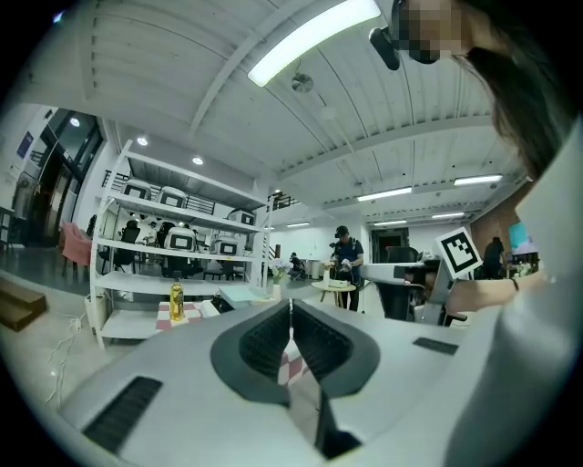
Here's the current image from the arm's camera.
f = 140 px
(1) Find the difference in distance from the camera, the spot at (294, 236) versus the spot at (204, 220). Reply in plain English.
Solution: The spot at (294, 236) is farther by 13.4 ft.
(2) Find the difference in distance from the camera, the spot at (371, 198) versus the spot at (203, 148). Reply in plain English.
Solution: The spot at (371, 198) is farther by 3.4 ft.
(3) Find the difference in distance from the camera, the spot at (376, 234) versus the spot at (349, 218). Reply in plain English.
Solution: The spot at (376, 234) is farther by 2.3 ft.
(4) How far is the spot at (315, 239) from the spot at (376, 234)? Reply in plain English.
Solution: The distance is about 8.7 ft.
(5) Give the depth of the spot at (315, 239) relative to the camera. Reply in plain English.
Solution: Looks like 16.5 ft.
